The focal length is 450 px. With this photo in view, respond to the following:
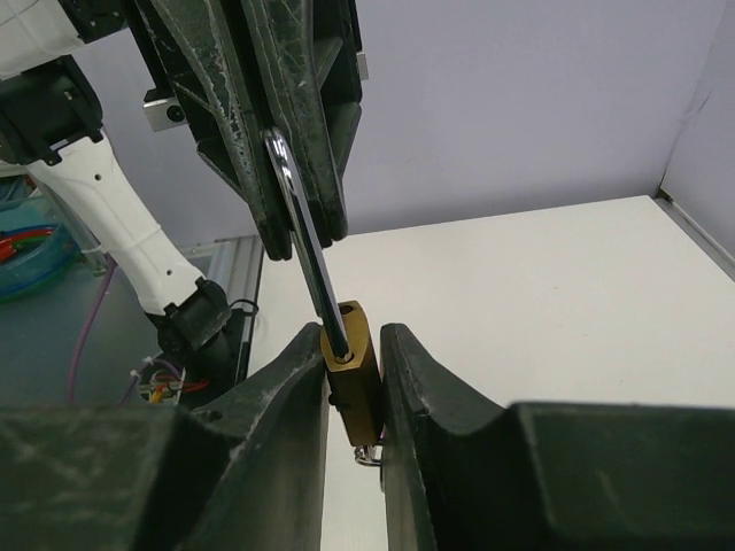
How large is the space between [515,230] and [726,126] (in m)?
0.331

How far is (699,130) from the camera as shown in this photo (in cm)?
70.6

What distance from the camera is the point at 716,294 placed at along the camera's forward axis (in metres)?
0.620

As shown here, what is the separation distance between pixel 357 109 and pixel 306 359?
0.087 m

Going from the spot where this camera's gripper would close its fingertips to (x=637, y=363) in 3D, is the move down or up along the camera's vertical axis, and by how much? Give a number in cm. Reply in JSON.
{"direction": "down", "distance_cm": 9.5}

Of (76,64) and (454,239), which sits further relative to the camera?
(454,239)

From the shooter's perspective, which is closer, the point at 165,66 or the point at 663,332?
the point at 165,66

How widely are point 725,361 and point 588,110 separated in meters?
0.414

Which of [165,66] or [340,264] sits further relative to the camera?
[340,264]

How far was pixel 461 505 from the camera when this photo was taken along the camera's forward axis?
42mm

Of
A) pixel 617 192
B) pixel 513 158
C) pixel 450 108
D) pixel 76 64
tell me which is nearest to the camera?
pixel 76 64

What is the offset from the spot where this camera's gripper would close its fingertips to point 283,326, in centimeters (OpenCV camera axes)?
(-11.8, 6.2, 52.1)

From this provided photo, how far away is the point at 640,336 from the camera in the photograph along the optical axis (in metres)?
0.583

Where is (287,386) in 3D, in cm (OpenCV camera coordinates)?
(-1.5, 2.2, 8.7)

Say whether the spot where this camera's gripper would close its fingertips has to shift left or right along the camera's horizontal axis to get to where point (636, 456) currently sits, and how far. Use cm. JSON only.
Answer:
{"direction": "right", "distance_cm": 2.2}

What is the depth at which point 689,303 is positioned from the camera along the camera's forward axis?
0.615m

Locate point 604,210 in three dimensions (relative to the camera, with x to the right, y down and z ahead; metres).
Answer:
(0.420, -0.107, 0.783)

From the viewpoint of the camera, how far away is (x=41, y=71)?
1.248 ft

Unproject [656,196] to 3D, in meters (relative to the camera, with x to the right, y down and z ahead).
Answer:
(0.543, -0.140, 0.831)

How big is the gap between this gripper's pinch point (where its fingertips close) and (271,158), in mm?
73

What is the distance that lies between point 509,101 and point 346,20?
2.078 feet

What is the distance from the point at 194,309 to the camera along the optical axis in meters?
0.521

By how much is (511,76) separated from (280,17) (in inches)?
26.36

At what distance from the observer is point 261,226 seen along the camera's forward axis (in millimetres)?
94

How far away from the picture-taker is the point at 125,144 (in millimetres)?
708

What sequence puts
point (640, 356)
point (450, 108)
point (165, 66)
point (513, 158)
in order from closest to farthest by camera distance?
point (165, 66)
point (640, 356)
point (450, 108)
point (513, 158)

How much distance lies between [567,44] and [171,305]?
0.645m
